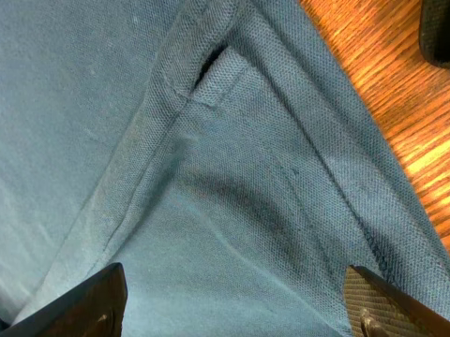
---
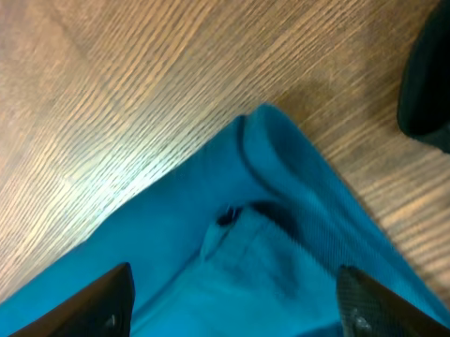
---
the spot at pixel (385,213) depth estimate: 5.0 inches
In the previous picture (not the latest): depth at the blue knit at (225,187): 5.7 inches
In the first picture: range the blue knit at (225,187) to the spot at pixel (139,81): 2.6 inches
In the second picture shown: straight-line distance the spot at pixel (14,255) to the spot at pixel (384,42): 12.1 inches
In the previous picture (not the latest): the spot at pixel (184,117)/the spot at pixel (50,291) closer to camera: the spot at pixel (184,117)
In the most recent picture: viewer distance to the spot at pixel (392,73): 4.4 inches
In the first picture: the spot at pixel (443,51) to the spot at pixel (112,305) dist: 4.6 inches
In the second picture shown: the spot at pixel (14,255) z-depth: 10.4 inches
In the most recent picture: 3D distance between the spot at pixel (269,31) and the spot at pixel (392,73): 2.1 inches
